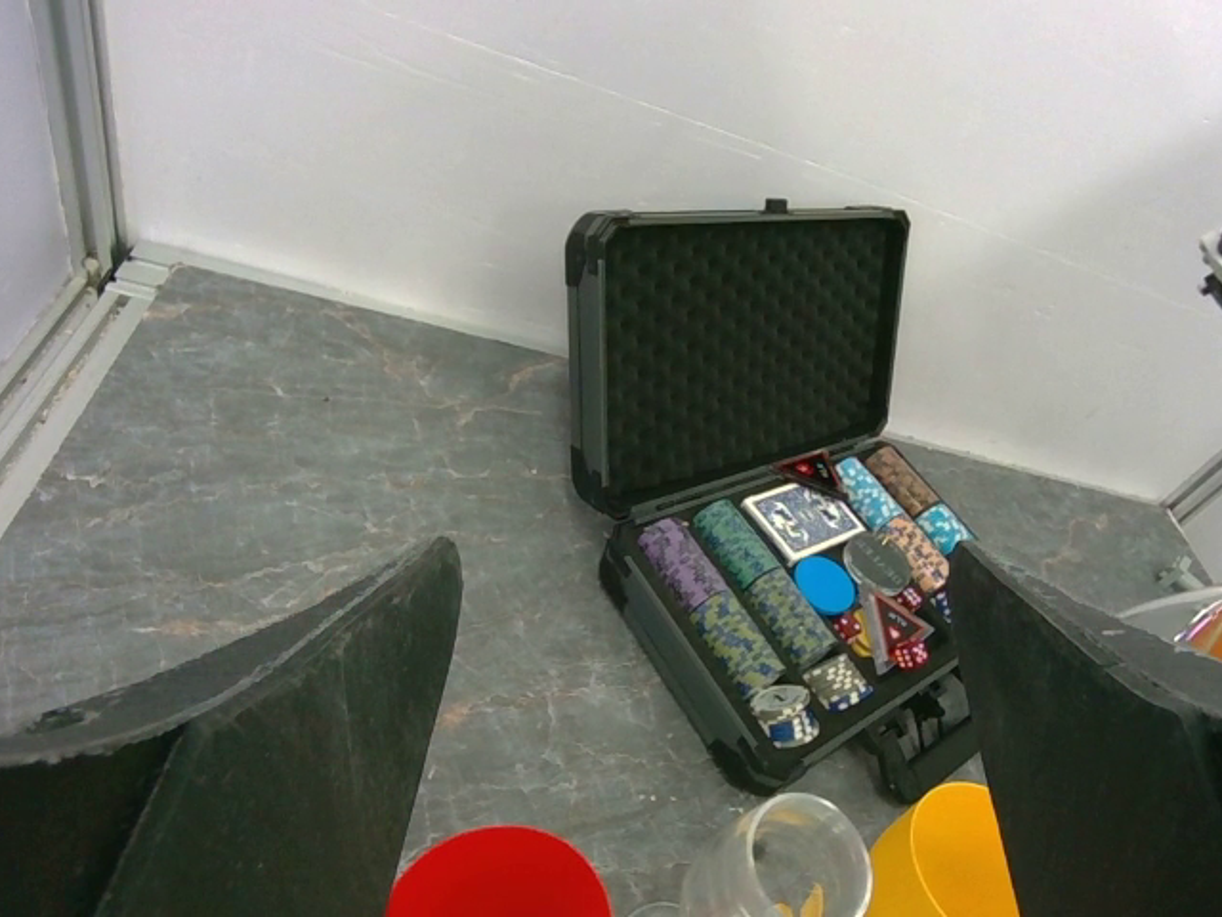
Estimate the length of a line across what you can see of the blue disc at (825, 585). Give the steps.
True size ≈ 4.8 cm
Opposite edges: (805, 559), (846, 610)
Size in the image = √((846 − 805)² + (610 − 559)²) = 65 px
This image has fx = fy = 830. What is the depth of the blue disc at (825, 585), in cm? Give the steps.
Distance from the camera = focal length × true size ÷ size in the image = 830 × 4.8 ÷ 65 = 61.3 cm
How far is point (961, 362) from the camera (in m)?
0.873
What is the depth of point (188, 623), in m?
0.480
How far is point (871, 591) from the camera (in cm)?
63.9
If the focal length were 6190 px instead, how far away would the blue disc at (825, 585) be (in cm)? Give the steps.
Distance from the camera = focal length × true size ÷ size in the image = 6190 × 4.8 ÷ 65 = 457.1 cm
